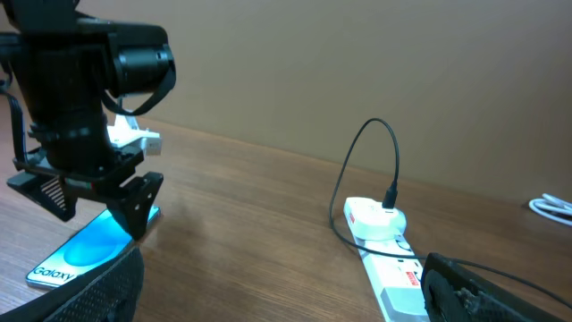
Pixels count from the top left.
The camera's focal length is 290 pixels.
Is the white power strip at <394, 273> farther left than the robot hand? (Y/N)
=> N
With the gripper held fixed, is a leftward move what the phone at <102, 241> needs to line up with it? (Y/N)
=> N
